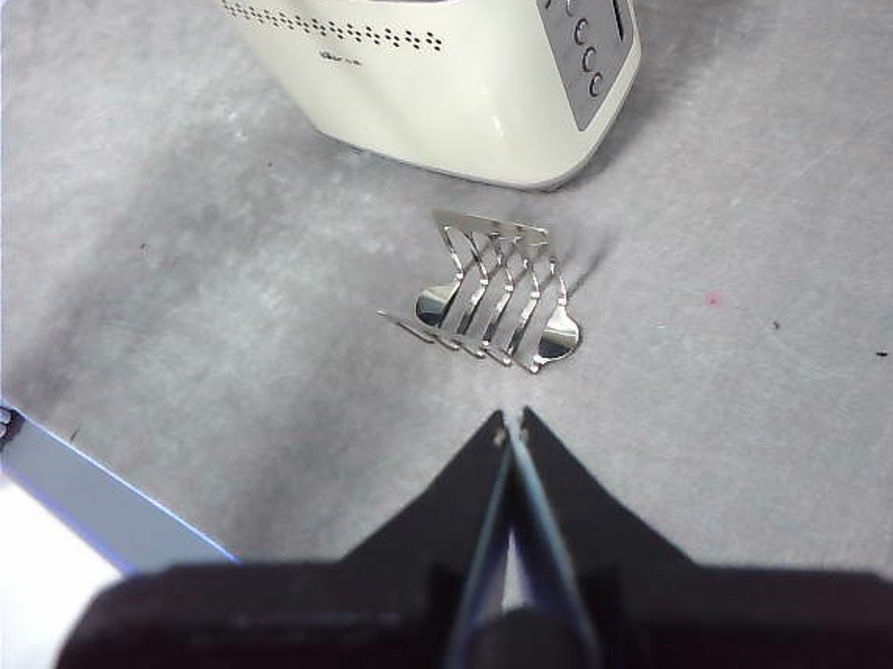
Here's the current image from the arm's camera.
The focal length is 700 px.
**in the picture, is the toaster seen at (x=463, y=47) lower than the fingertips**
no

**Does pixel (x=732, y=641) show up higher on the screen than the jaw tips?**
no

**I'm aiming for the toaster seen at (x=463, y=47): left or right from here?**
left

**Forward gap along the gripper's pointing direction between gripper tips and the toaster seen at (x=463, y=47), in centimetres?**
about 27.3 centimetres

